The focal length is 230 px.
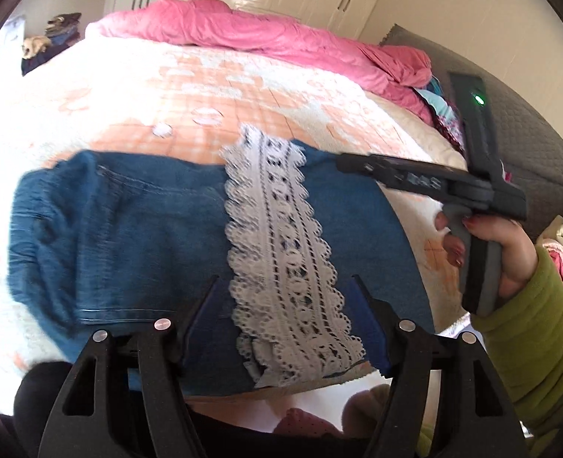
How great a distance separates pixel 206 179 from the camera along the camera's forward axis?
17.4cm

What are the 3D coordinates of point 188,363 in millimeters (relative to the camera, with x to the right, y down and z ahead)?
(-32, 46, 64)

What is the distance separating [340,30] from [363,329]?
314.6 cm

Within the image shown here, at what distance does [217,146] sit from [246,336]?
0.641ft

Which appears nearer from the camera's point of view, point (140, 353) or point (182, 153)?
point (140, 353)

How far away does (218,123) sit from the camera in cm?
26.0

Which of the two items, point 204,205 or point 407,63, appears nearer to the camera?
point 204,205

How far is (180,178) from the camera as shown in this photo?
16.5 centimetres

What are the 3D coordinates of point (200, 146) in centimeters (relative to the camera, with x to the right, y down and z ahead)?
(-8.6, -8.8, 22.3)

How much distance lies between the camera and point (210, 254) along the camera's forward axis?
138 mm

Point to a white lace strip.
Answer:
(284, 255)

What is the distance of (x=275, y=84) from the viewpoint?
1.346 feet

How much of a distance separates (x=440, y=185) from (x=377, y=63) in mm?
1126

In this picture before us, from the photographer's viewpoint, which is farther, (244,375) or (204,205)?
(204,205)

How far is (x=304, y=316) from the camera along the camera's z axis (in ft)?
0.436

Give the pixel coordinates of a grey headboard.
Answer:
(526,135)

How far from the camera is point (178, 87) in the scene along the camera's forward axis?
0.298m

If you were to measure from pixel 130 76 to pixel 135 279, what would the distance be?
0.412 metres

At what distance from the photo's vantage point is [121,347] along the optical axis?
0.205 ft
